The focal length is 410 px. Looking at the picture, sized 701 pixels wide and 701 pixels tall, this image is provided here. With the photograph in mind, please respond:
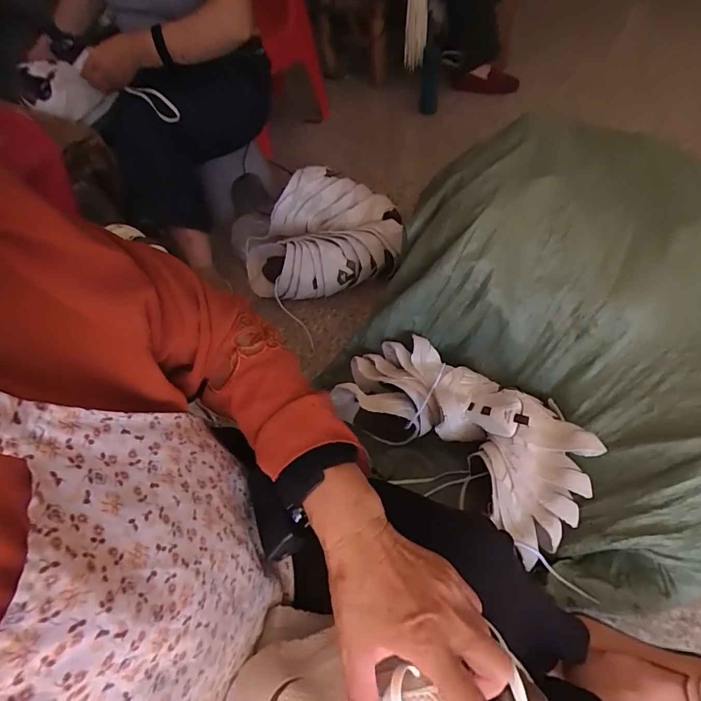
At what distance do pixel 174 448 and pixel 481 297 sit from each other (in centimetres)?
57.5

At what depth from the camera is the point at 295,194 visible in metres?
1.079

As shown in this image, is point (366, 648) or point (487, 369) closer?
point (366, 648)

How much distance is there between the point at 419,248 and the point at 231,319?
0.504 meters

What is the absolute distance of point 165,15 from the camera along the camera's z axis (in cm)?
81.1

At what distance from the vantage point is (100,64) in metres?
0.843

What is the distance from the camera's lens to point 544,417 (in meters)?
0.698

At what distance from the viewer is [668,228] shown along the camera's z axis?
643 millimetres

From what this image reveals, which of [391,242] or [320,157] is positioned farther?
[320,157]

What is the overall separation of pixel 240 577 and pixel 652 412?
0.663 meters

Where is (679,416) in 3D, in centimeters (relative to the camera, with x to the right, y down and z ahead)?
(49.9, 10.0, 62.3)

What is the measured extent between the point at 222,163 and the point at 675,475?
3.567 ft

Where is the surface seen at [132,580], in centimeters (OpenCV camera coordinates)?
(-10.5, 11.1, 19.8)

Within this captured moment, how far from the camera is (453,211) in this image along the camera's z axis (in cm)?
70.2

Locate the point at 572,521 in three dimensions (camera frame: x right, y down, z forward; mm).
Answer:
(340, 263, 630)

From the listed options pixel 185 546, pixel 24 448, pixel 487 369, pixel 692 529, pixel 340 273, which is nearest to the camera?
pixel 24 448

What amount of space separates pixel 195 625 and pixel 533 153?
779 mm

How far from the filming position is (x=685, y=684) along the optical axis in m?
0.480

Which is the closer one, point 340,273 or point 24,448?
point 24,448

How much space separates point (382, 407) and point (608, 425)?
1.236 ft

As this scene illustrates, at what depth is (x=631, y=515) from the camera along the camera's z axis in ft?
2.034

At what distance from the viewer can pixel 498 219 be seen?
27.59 inches

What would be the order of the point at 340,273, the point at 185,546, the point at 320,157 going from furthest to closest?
the point at 320,157
the point at 340,273
the point at 185,546
